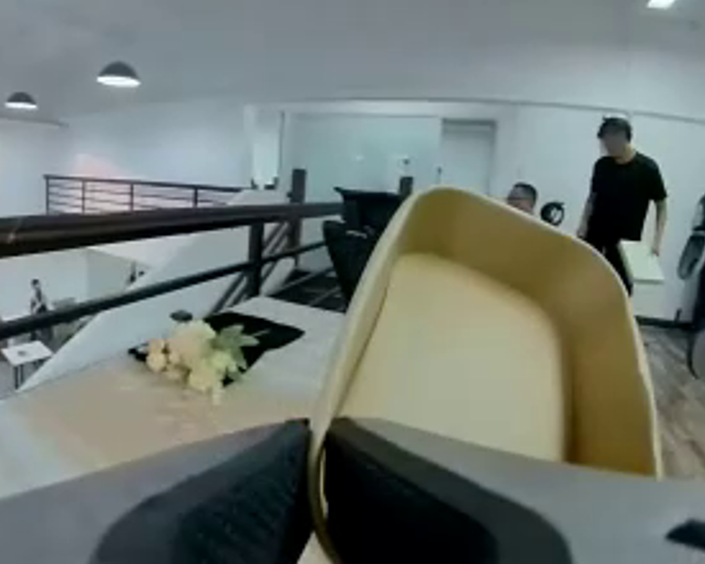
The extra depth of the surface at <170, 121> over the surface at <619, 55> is 1.80 m.
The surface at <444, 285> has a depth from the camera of 0.18 m.
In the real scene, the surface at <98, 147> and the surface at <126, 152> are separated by 0.62 m, point to point.
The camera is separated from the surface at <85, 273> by 6.36 m.
